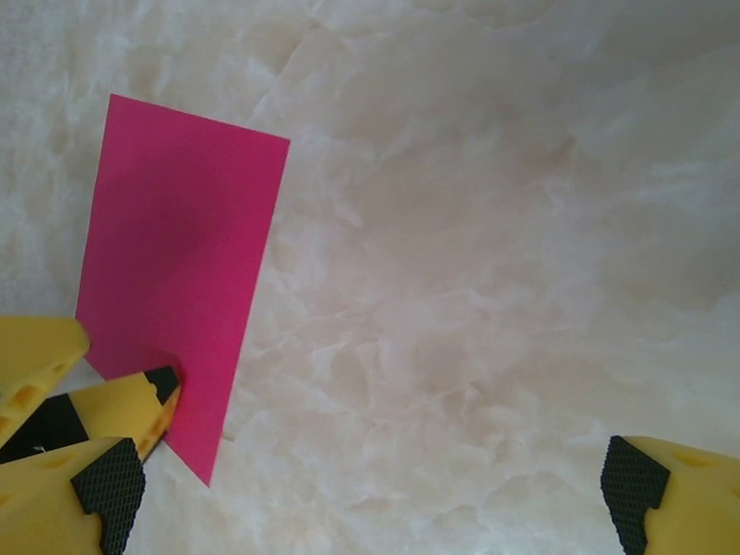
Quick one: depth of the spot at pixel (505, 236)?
0.163 metres
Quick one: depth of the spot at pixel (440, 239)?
0.178 metres
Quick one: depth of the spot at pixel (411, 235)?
0.186 metres
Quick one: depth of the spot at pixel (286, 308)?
0.227 metres
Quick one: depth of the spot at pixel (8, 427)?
0.171 metres
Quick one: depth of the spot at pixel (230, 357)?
0.252 metres
